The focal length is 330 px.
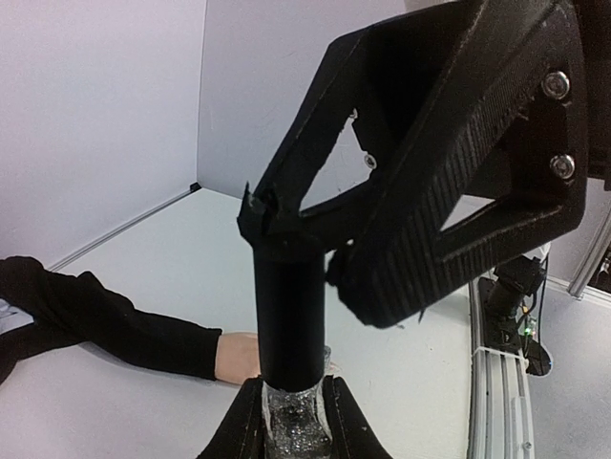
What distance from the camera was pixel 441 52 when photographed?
8.2 centimetres

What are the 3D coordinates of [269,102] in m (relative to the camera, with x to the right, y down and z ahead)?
(-0.065, -0.285, 0.735)

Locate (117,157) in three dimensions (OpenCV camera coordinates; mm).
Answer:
(-385, -141, 617)

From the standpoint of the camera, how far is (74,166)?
0.52m

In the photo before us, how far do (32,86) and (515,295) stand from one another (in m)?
0.89

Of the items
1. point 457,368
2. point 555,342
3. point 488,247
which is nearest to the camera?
point 488,247

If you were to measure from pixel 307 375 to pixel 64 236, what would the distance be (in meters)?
0.66

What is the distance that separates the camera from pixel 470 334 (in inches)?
18.78

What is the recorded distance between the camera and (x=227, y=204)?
796 millimetres

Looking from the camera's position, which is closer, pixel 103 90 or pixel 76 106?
pixel 76 106

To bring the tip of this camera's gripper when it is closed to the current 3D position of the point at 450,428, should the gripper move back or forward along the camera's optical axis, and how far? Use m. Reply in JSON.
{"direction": "forward", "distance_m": 0.228}

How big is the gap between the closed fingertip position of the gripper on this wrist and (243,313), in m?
0.40

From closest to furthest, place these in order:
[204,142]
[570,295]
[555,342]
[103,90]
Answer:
[555,342], [103,90], [570,295], [204,142]

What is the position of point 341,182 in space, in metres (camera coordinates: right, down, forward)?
(0.101, -0.094, 0.739)

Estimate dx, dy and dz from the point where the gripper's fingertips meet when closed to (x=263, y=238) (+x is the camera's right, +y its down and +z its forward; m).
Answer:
(-0.008, -0.048, -0.021)

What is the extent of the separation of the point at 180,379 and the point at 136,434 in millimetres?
95

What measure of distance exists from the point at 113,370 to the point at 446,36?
458 mm

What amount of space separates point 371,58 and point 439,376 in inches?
17.56

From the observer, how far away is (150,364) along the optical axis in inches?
13.70

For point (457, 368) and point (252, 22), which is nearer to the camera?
point (457, 368)

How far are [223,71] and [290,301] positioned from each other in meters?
0.81

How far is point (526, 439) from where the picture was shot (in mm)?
281

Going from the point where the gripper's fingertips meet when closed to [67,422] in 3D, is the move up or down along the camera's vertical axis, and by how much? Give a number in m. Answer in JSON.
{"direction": "down", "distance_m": 0.179}

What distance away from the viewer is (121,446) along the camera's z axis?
10.24 inches

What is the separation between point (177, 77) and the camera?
2.298 ft

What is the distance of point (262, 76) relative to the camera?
71.5 centimetres

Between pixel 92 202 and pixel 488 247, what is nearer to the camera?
pixel 488 247
